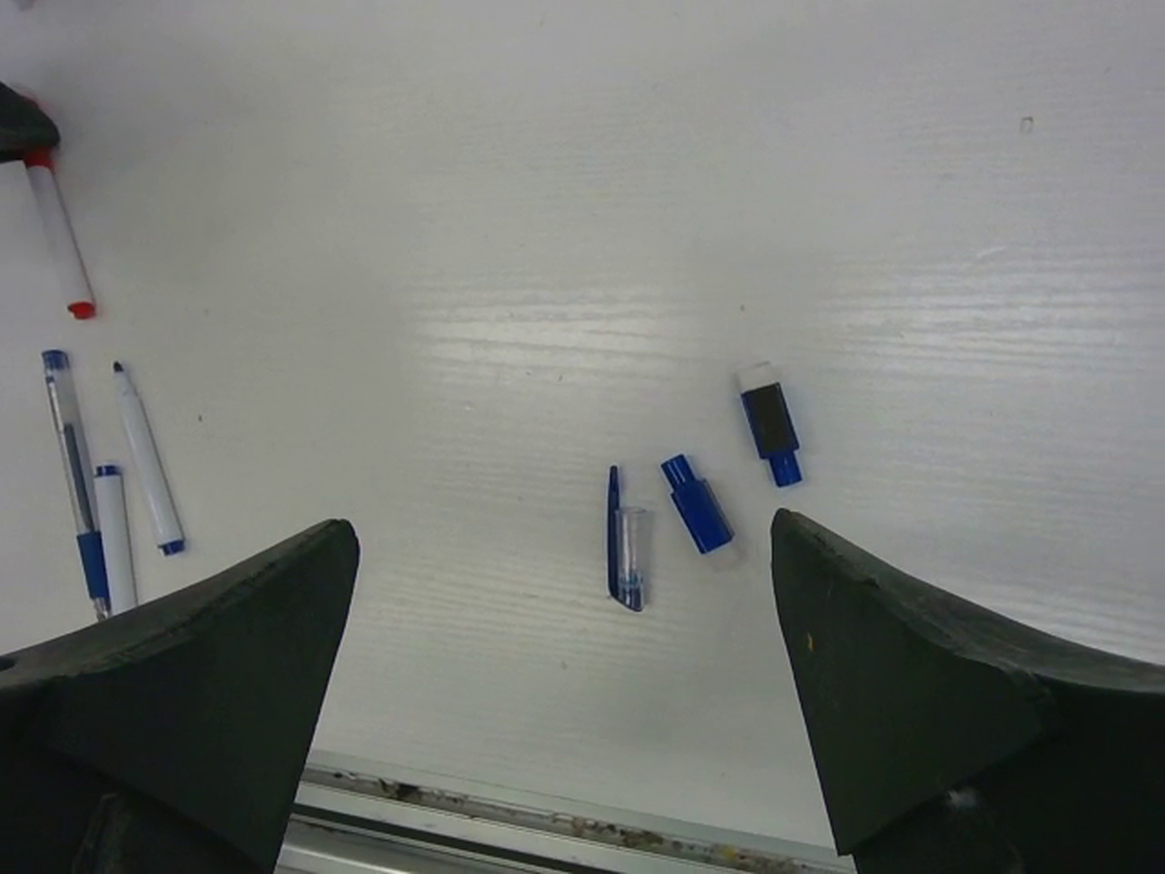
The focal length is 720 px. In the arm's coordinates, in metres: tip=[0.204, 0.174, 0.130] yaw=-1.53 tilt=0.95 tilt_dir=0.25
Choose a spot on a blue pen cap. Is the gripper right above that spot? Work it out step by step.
Blue pen cap: at (694, 499)
Where the gripper would land: (659, 509)
Gap right in the image ≈ 0.014 m
Gap up in the image ≈ 0.003 m
Image right, in the arm's axes = (cos(yaw), sin(yaw)) = (cos(-1.53), sin(-1.53)) = (0.041, -0.999)
Image up, in the arm's axes = (-sin(yaw), cos(yaw)) = (0.999, 0.041)
Move = gap right × image right + gap up × image up = 0.014 × (0.041, -0.999) + 0.003 × (0.999, 0.041) = (0.004, -0.014) m
Target = tip + move = (0.204, 0.174) + (0.004, -0.014) = (0.208, 0.160) m
Length of the move = √(0.004² + (-0.014)²) = 0.015 m
Lined up (within 0.02 m)? 0.015 < 0.02, so yes
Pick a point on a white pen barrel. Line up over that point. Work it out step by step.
White pen barrel: at (151, 477)
Where the gripper would land: (659, 509)
Gap right in the image ≈ -0.221 m
Gap up in the image ≈ 0.013 m
Image right, in the arm's axes = (cos(yaw), sin(yaw)) = (cos(-1.53), sin(-1.53)) = (0.041, -0.999)
Image up, in the arm's axes = (-sin(yaw), cos(yaw)) = (0.999, 0.041)
Move = gap right × image right + gap up × image up = -0.221 × (0.041, -0.999) + 0.013 × (0.999, 0.041) = (0.004, 0.221) m
Target = tip + move = (0.204, 0.174) + (0.004, 0.221) = (0.208, 0.395) m
Length of the move = √(0.004² + 0.221²) = 0.221 m
Lined up already (within 0.02 m)? 0.221 ≥ 0.02, so no
